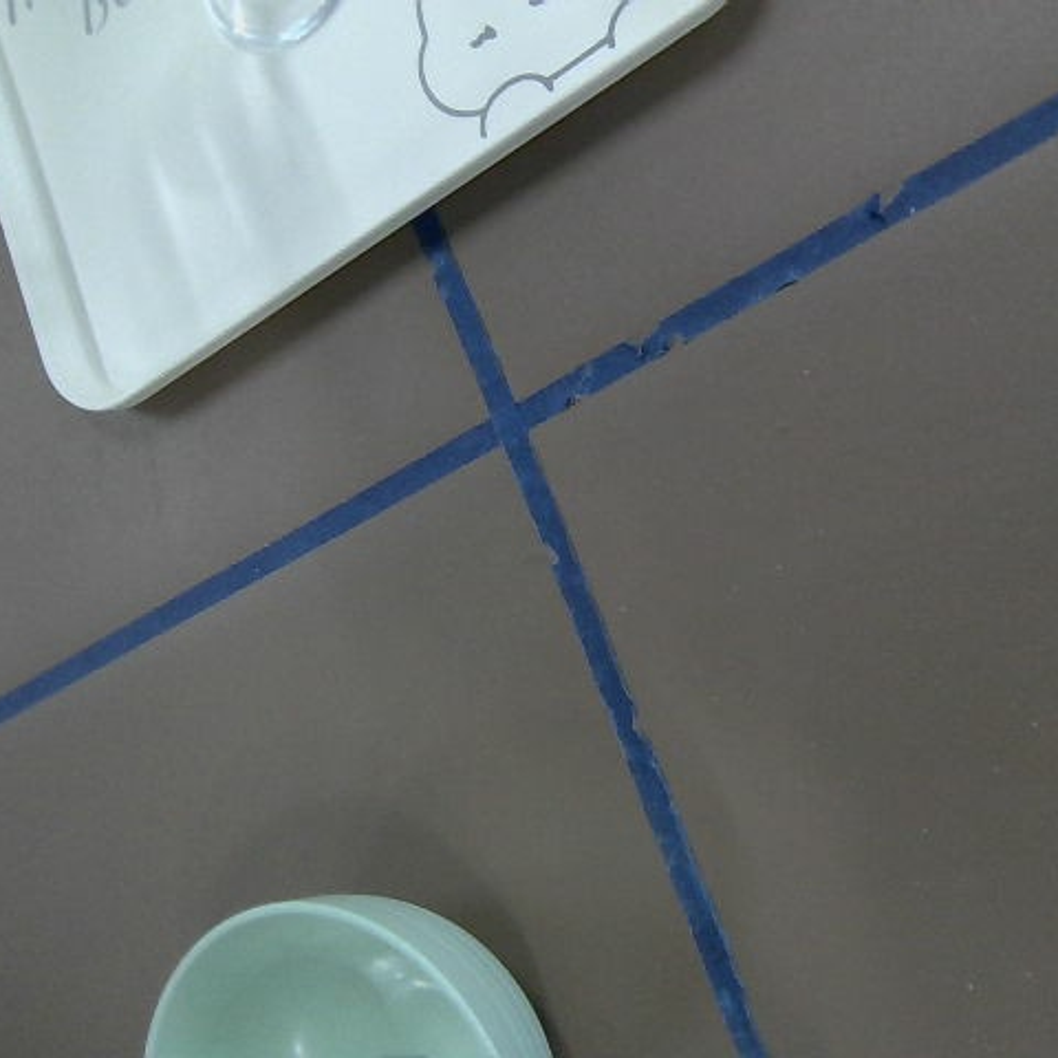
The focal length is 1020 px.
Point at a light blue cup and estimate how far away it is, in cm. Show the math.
Location: (327, 975)
Endpoints: (173, 976), (508, 976)
Size in pixels = 508 − 173 = 335 px
Actual size ≈ 10.4 cm
Depth = focal length × actual size ÷ size in pixels = 1020 × 10.4 ÷ 335 = 31.7 cm
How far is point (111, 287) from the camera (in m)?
0.39
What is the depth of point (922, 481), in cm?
27.9
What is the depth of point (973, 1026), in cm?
27.3
